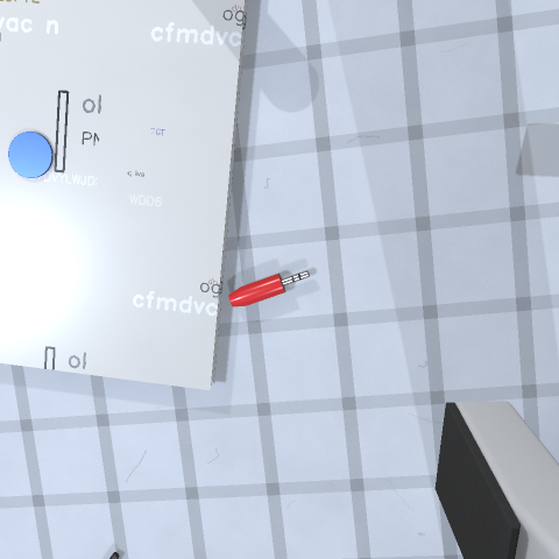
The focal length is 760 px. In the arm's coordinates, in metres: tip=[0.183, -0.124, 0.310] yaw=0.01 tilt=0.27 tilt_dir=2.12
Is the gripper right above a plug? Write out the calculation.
Plug: pixel (263, 289)
Going straight down, the gripper lands at: (273, 261)
Gap right in the image ≈ -0.004 m
Gap up in the image ≈ -0.013 m
Image right, in the arm's axes = (cos(yaw), sin(yaw)) = (cos(0.01), sin(0.01)) = (1.000, 0.010)
Image up, in the arm's axes = (-sin(yaw), cos(yaw)) = (-0.010, 1.000)
Move = gap right * image right + gap up * image up = -0.004 * (1.000, 0.010) + (-0.013) * (-0.010, 1.000) = (-0.004, -0.013) m
Goal = tip + move = (0.183, -0.124) + (-0.004, -0.013) = (0.179, -0.137) m
Length of the move = sqrt((-0.004)^2 + (-0.013)^2) = 0.014 m
Lined up (within 0.02 m)? 0.014 < 0.02, so yes
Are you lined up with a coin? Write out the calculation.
Coin: pixel (30, 155)
Going straight down, the gripper lands at: (273, 261)
Gap right in the image ≈ -0.120 m
Gap up in the image ≈ 0.052 m
Image right, in the arm's axes = (cos(yaw), sin(yaw)) = (cos(0.01), sin(0.01)) = (1.000, 0.010)
Image up, in the arm's axes = (-sin(yaw), cos(yaw)) = (-0.010, 1.000)
Move = gap right * image right + gap up * image up = -0.120 * (1.000, 0.010) + 0.052 * (-0.010, 1.000) = (-0.121, 0.051) m
Goal = tip + move = (0.183, -0.124) + (-0.121, 0.051) = (0.062, -0.073) m
Length of the move = sqrt((-0.121)^2 + 0.051^2) = 0.131 m
Lined up (within 0.02 m)? 0.131 >= 0.02, so no
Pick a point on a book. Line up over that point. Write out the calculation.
Book: pixel (108, 191)
Going straight down, the gripper lands at: (273, 261)
Gap right in the image ≈ -0.081 m
Gap up in the image ≈ 0.035 m
Image right, in the arm's axes = (cos(yaw), sin(yaw)) = (cos(0.01), sin(0.01)) = (1.000, 0.010)
Image up, in the arm's axes = (-sin(yaw), cos(yaw)) = (-0.010, 1.000)
Move = gap right * image right + gap up * image up = -0.081 * (1.000, 0.010) + 0.035 * (-0.010, 1.000) = (-0.081, 0.034) m
Goal = tip + move = (0.183, -0.124) + (-0.081, 0.034) = (0.102, -0.090) m
Length of the move = sqrt((-0.081)^2 + 0.034^2) = 0.088 m
Lined up before moving (within 0.02 m)? 0.088 >= 0.02, so no
